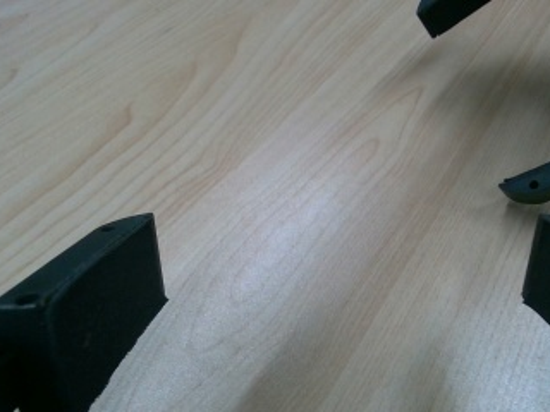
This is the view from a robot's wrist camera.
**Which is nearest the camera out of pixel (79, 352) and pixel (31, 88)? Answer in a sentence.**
Pretty sure it's pixel (79, 352).

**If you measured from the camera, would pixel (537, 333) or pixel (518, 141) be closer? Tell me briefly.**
Going with pixel (537, 333).

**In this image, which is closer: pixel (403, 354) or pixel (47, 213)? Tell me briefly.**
pixel (403, 354)

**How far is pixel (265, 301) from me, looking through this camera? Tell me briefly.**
Maybe 16.2 cm.

